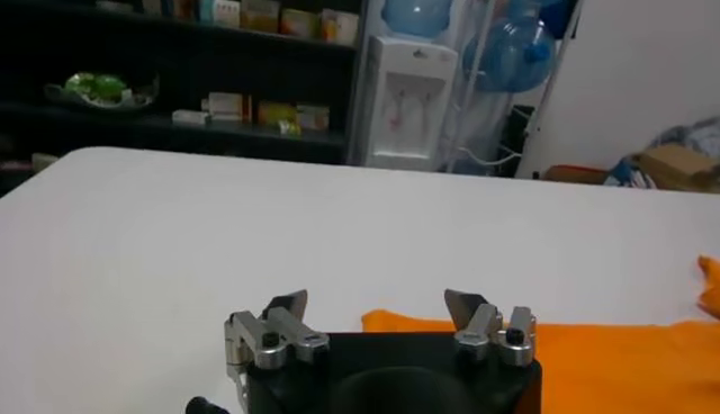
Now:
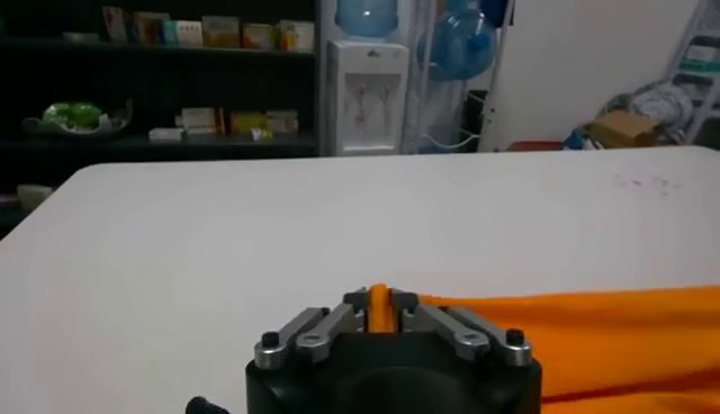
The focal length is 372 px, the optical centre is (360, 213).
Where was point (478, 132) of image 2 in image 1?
[520, 150]
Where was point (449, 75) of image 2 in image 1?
[497, 87]
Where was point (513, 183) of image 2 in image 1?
[609, 229]
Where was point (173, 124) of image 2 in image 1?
[199, 107]
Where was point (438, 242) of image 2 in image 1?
[531, 310]
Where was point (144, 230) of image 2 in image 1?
[131, 245]
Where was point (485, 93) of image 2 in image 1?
[532, 110]
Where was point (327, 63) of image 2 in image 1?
[368, 59]
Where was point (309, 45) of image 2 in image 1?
[351, 38]
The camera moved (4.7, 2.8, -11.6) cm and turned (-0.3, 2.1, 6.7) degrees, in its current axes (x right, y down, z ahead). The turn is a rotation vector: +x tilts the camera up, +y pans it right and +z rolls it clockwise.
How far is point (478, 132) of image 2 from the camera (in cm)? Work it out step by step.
In image 1: (520, 150)
Lens distortion: small
Corrected for the turn = (520, 150) rotated by (0.3, -2.1, -6.7) degrees = (496, 132)
Disparity in x = 496 - 478 = 18 px
Pixels from centre = 496 - 360 = 136 px
Depth = (focal length * move right - pixels from centre * move ahead) / disparity = (372 * 4.7 - 136 * (-11.6)) / 18 = (1748.4 - (-1577.6)) / 18 = 3326 / 18 = 184.8 cm
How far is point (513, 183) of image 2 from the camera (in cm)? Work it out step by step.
In image 1: (609, 229)
Lens distortion: small
Corrected for the turn = (609, 229) rotated by (0.3, -2.1, -6.7) degrees = (590, 199)
Disparity in x = 590 - 513 = 77 px
Pixels from centre = 590 - 360 = 230 px
Depth = (focal length * move right - pixels from centre * move ahead) / disparity = (372 * 4.7 - 230 * (-11.6)) / 77 = (1748.4 - (-2668)) / 77 = 4416.4 / 77 = 57.4 cm
